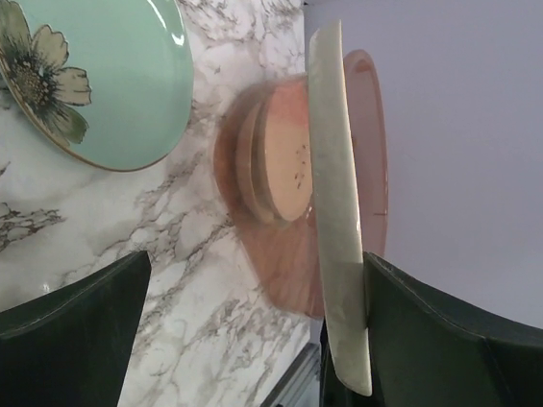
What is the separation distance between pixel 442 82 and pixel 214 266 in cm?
54.2

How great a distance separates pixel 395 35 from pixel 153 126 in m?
0.565

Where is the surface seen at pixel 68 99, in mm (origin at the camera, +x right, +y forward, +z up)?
(-153, 282, 79)

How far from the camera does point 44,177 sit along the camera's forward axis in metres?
0.275

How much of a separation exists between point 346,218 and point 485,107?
676mm

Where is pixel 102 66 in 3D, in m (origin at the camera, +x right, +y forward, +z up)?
(-0.140, 0.311, 0.113)

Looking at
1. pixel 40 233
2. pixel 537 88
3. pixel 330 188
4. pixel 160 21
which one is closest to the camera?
pixel 330 188

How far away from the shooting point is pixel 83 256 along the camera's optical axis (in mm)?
307

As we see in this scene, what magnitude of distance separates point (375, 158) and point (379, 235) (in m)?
0.148

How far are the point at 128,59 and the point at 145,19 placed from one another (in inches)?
1.83

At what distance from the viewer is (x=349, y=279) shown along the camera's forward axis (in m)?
0.138

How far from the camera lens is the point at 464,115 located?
27.25 inches

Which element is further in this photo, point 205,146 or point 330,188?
point 205,146

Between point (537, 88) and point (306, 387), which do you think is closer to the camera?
point (537, 88)

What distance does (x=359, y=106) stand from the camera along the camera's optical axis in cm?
64.6

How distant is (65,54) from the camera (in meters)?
0.280

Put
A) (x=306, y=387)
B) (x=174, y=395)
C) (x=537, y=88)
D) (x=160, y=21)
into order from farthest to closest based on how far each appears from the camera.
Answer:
(x=306, y=387) > (x=537, y=88) > (x=174, y=395) > (x=160, y=21)

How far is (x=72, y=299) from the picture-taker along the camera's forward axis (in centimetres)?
9.4

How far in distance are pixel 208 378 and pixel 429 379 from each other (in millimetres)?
452

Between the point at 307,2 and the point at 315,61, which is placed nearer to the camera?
the point at 315,61

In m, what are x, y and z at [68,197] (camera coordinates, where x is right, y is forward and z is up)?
(-0.159, 0.293, 0.005)

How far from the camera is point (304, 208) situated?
622 mm

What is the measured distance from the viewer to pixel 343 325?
146 millimetres
